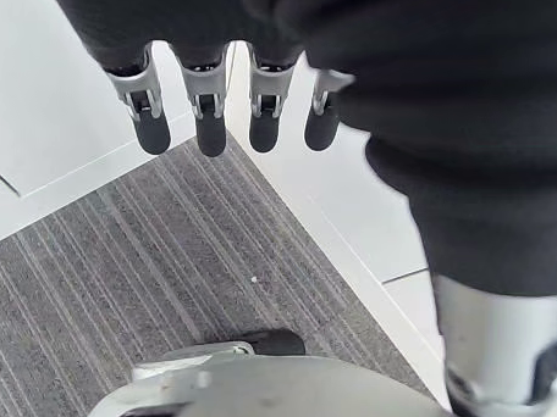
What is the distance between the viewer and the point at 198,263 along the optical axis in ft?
2.119

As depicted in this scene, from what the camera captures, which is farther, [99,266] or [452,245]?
[99,266]

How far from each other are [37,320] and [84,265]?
108mm

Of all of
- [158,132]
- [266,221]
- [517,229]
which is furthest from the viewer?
[266,221]

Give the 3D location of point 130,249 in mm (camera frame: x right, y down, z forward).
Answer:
(-261, 71, 632)

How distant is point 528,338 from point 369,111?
1.93 inches

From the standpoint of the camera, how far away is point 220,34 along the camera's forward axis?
86 mm

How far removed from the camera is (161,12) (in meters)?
0.074

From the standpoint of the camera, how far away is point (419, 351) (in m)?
0.601

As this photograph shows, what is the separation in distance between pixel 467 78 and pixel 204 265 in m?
0.626

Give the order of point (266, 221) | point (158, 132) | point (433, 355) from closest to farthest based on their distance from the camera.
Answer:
1. point (158, 132)
2. point (433, 355)
3. point (266, 221)

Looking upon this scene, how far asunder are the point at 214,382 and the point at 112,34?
78 mm

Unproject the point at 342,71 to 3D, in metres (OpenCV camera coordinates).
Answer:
(0.011, -0.024, 0.063)

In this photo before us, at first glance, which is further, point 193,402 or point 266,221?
point 266,221

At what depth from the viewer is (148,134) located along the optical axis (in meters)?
0.153

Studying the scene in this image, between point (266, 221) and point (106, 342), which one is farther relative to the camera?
point (266, 221)

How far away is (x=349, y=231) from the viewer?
1.802 ft

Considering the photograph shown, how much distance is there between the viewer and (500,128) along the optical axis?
56mm

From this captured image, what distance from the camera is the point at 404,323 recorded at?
0.586 metres

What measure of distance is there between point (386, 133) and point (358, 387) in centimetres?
4.3

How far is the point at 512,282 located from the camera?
68mm

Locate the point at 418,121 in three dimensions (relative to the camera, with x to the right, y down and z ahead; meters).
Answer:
(0.022, -0.014, 0.059)

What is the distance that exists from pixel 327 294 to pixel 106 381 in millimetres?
388
